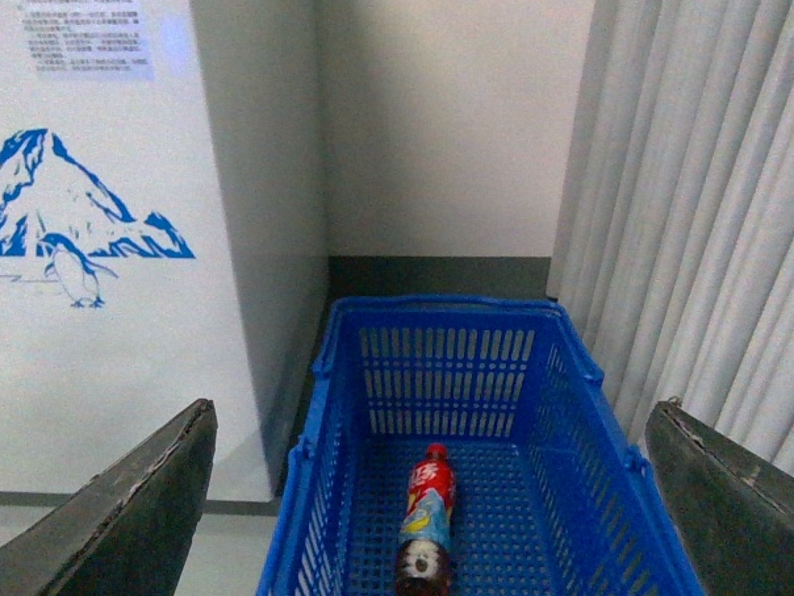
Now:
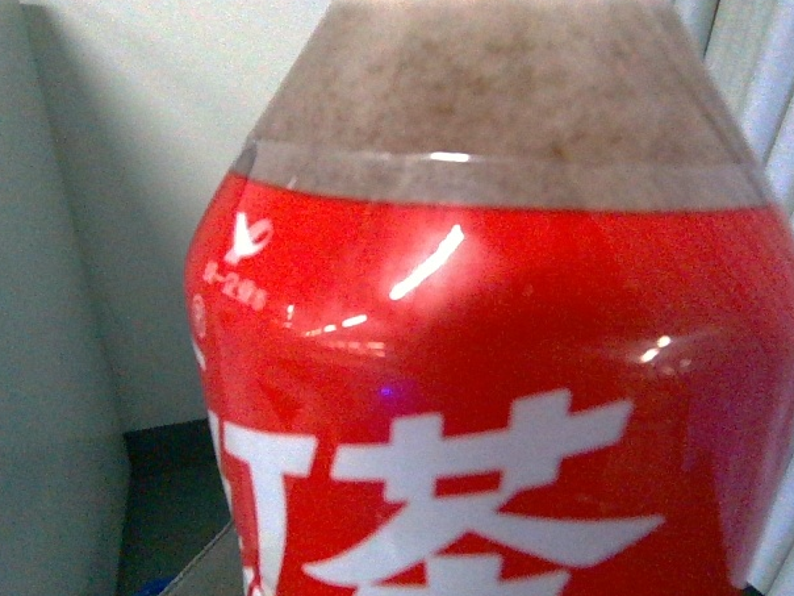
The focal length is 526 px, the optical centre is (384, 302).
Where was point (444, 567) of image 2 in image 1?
out of view
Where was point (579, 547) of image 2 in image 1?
out of view
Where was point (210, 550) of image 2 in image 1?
on the gripper
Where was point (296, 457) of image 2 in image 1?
out of view
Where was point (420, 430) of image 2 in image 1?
out of view
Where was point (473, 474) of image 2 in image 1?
out of view
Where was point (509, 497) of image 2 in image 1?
out of view
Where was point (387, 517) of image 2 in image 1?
out of view
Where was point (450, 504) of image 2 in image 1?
out of view
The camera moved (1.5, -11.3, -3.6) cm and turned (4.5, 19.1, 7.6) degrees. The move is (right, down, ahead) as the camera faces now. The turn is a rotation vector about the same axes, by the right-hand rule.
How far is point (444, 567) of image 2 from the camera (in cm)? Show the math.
Same point in image 1: out of view, so can't triangulate
Depth ~ 9.1 cm
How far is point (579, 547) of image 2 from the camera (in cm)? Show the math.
Same point in image 1: out of view, so can't triangulate
Depth ~ 9.2 cm
